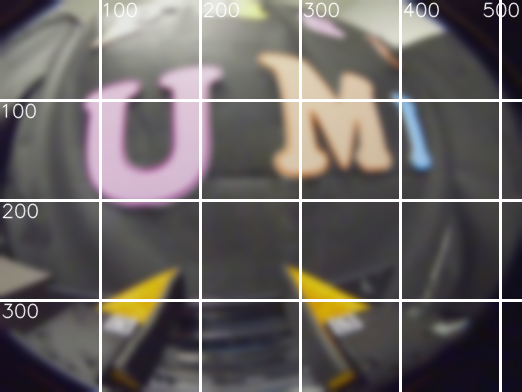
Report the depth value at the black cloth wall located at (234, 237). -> Approximately 0.348 m
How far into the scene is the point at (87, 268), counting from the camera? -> Approximately 0.282 m
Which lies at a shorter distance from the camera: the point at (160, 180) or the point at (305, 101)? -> The point at (160, 180)
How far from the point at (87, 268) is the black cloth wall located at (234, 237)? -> Approximately 0.343 m
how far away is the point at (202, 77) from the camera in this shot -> Approximately 0.324 m
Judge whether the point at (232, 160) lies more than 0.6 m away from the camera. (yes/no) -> No
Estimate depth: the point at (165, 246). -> Approximately 0.323 m
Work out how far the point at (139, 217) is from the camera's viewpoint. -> Approximately 0.313 m
